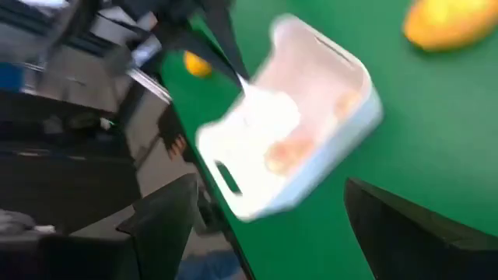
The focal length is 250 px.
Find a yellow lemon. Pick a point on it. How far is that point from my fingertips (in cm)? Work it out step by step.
Where the fingertips would meet: pixel (274, 184), depth: about 10.9 cm
Yellow lemon: pixel (194, 65), depth: about 45.8 cm
Forward = object depth - fingertip depth = 45.8 - 10.9 = 34.9 cm
Right of the fingertips: about -11.1 cm
Down from the fingertips: about -15.5 cm
Straight-line distance = sqrt(forward^2 + right^2 + down^2) = sqrt(34.9^2 + (-11.1)^2 + (-15.5)^2) = 39.8 cm
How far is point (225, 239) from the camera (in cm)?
39.7
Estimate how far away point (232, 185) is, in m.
0.333
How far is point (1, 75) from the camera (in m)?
3.002
